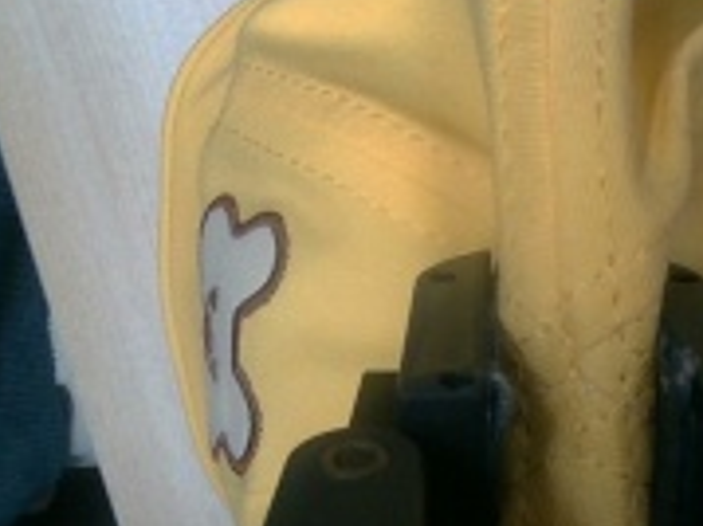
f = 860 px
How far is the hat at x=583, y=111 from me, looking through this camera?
8.3 cm.
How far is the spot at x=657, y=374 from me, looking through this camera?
8.3 cm.
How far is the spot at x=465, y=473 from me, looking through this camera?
7.7 cm.
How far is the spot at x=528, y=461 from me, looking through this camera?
8.7 cm.
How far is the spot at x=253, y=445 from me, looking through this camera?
13.1 cm.
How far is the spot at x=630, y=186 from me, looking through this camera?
8.3 cm.
